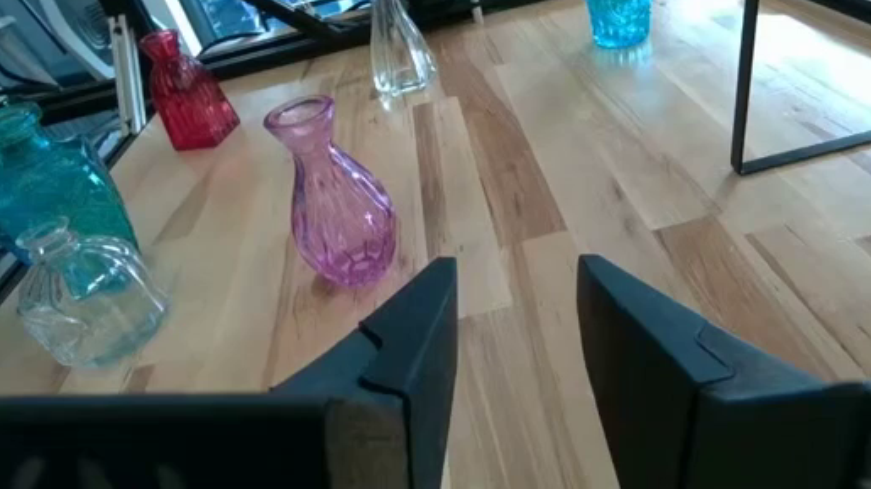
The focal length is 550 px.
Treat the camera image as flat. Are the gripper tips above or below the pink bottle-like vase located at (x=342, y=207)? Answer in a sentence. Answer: The gripper tips appear below the pink bottle-like vase located at (x=342, y=207) in the camera image.
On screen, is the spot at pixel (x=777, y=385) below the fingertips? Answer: Yes.
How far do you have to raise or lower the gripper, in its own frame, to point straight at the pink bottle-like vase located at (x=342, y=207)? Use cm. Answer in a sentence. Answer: The up/down move of the end effector in its own frame that lines it up with the pink bottle-like vase located at (x=342, y=207) is 6.3 cm down.
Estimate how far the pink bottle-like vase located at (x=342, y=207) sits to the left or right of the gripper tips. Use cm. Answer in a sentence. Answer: For the fingers to line up with the pink bottle-like vase located at (x=342, y=207), the hand should shift 8.0 cm to the left.
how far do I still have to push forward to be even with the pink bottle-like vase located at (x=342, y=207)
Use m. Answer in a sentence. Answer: In the pointing direction, the distance still to close between the jaws and the pink bottle-like vase located at (x=342, y=207) is 0.185 m.
